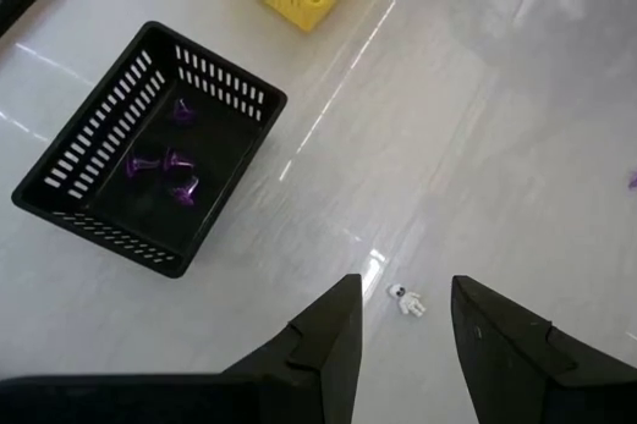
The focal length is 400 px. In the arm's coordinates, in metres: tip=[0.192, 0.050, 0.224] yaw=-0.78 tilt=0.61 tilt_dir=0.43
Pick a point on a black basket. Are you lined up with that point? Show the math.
Black basket: at (117, 209)
Going straight down, the gripper lands at: (320, 305)
Error right in the image ~ -0.156 m
Error up in the image ~ 0.071 m
Image right, in the arm's axes = (cos(yaw), sin(yaw)) = (cos(-0.78), sin(-0.78)) = (0.711, -0.703)
Image up, in the arm's axes = (-sin(yaw), cos(yaw)) = (0.703, 0.711)
Move = error right * image right + error up * image up = -0.156 * (0.711, -0.703) + 0.071 * (0.703, 0.711) = (-0.061, 0.160) m
Goal = tip + move = (0.192, 0.050) + (-0.061, 0.160) = (0.131, 0.210) m
Length of the move = sqrt((-0.061)**2 + 0.160**2) = 0.171 m
Lined up (within 0.02 m)? 0.171 >= 0.02, so no
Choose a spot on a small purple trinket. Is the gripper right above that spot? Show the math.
Small purple trinket: at (182, 191)
Going straight down, the gripper lands at: (320, 305)
Error right in the image ~ -0.112 m
Error up in the image ~ 0.089 m
Image right, in the arm's axes = (cos(yaw), sin(yaw)) = (cos(-0.78), sin(-0.78)) = (0.711, -0.703)
Image up, in the arm's axes = (-sin(yaw), cos(yaw)) = (0.703, 0.711)
Move = error right * image right + error up * image up = -0.112 * (0.711, -0.703) + 0.089 * (0.703, 0.711) = (-0.017, 0.142) m
Goal = tip + move = (0.192, 0.050) + (-0.017, 0.142) = (0.175, 0.192) m
Length of the move = sqrt((-0.017)**2 + 0.142**2) = 0.143 m
Lined up (within 0.02 m)? 0.143 >= 0.02, so no
